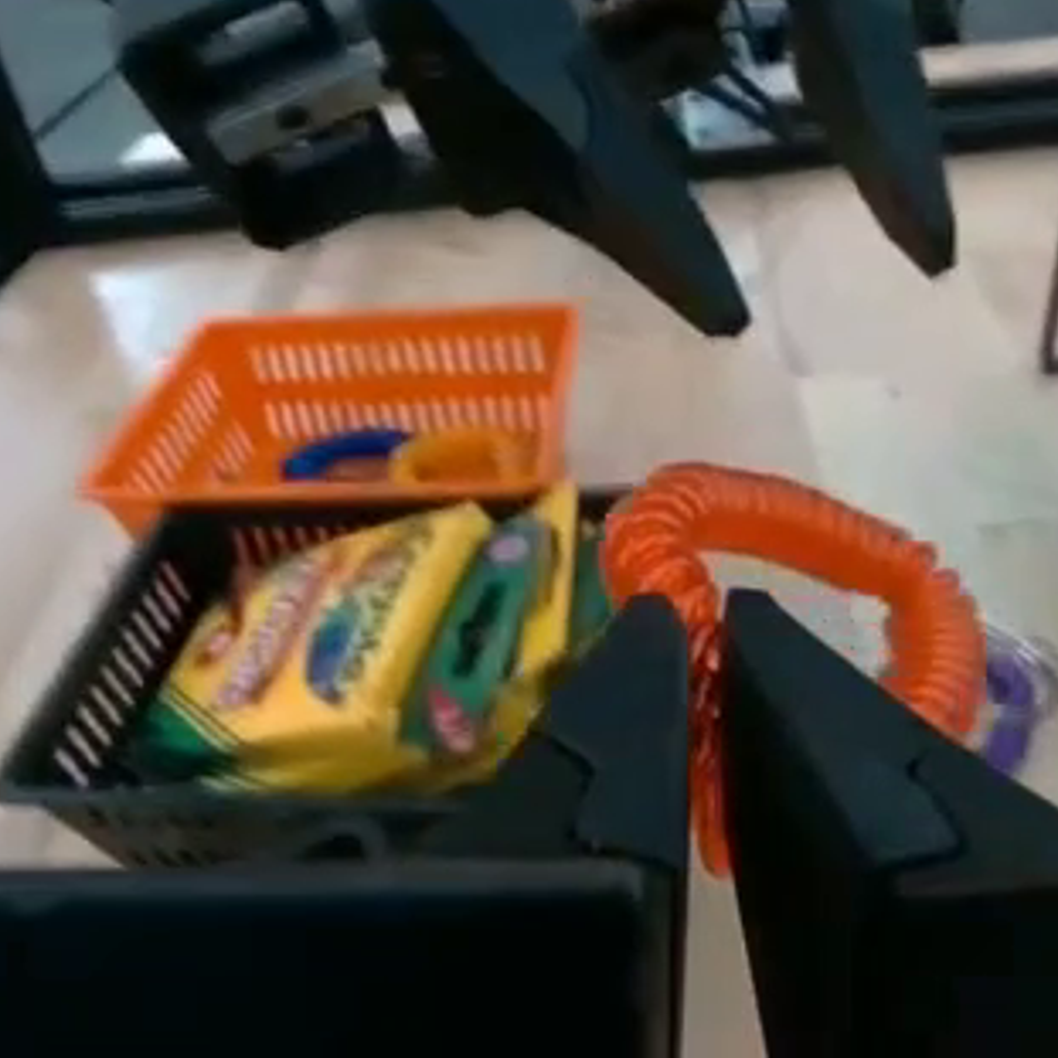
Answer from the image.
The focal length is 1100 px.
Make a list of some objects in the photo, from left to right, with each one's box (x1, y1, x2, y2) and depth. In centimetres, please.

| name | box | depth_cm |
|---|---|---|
| orange plastic basket | [82, 303, 575, 538] | 43.6 |
| yellow crayon pack | [136, 503, 493, 793] | 27.0 |
| blue ring | [282, 429, 412, 483] | 43.0 |
| yellow ring | [391, 429, 524, 483] | 41.8 |
| yellow crayon pack | [405, 483, 578, 789] | 26.5 |

